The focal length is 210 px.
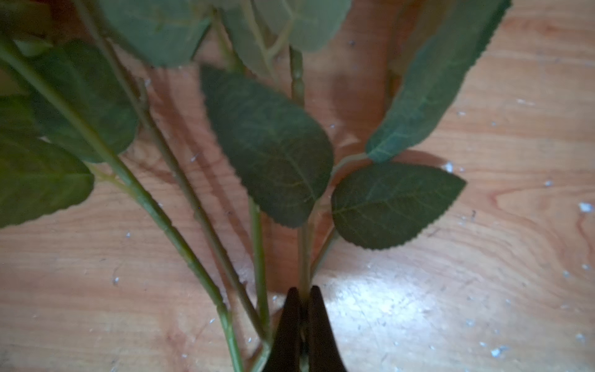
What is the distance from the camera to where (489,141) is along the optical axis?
9.2cm

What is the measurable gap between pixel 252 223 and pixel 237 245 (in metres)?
0.013

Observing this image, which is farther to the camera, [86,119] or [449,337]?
[449,337]

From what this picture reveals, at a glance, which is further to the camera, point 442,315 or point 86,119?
point 442,315

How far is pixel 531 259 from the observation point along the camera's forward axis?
0.098 metres

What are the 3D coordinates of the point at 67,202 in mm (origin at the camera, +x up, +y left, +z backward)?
(-8, 82, -73)

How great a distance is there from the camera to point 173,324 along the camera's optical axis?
0.109 meters

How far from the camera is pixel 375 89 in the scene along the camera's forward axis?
91mm

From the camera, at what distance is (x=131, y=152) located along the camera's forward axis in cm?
9.8

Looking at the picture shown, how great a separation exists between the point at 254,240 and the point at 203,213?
1.07 inches

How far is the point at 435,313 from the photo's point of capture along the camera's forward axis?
0.340 ft

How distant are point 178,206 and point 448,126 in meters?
0.129

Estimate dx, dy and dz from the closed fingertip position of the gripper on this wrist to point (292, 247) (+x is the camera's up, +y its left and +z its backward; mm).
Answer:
(20, 4, -7)

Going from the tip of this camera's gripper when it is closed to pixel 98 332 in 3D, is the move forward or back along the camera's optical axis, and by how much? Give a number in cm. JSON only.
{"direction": "forward", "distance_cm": 1.7}

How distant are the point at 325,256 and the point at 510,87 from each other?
10.7 centimetres

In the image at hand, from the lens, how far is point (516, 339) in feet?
0.341

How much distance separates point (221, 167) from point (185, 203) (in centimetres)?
2.4

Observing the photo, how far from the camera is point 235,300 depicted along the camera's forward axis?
0.347 feet

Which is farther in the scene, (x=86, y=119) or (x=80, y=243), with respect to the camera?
(x=80, y=243)

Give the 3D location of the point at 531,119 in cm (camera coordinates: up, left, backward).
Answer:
(2.4, -10.0, -9.1)

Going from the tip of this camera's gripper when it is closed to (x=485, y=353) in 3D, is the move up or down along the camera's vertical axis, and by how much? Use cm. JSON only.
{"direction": "down", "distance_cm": 3.2}

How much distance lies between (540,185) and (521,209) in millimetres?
13

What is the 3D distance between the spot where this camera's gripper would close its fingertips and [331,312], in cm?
2.3

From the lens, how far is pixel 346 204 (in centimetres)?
8.6

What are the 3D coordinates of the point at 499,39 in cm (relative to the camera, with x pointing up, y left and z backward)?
(5.4, -8.2, -8.7)
